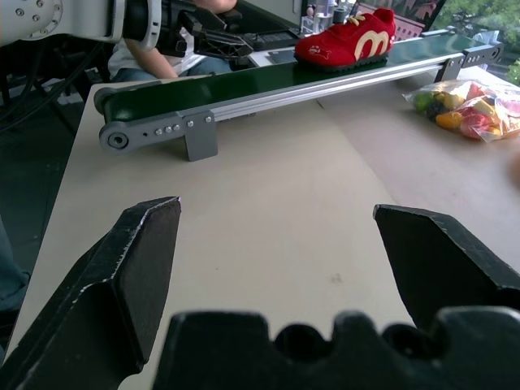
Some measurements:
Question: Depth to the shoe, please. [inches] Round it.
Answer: 18 inches.

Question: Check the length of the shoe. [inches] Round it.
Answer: 6 inches.

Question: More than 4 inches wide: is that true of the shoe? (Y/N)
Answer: N.

